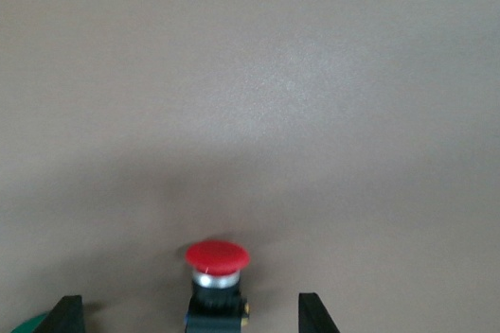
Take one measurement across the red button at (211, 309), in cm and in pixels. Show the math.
Physical size ≈ 3.9 cm
Edges: (187, 308), (248, 311)
Size in pixels = sqrt((248 - 187)^2 + (311 - 308)^2) = 61 px
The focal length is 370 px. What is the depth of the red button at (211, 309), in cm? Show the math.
Distance = focal length * physical size / size in pixels = 370 * 3.9 / 61 = 23.7 cm
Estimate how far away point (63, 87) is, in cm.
23.7
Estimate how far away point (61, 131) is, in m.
0.240
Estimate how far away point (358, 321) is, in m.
0.251
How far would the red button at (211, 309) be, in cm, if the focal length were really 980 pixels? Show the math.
Distance = focal length * physical size / size in pixels = 980 * 3.9 / 61 = 62.7 cm
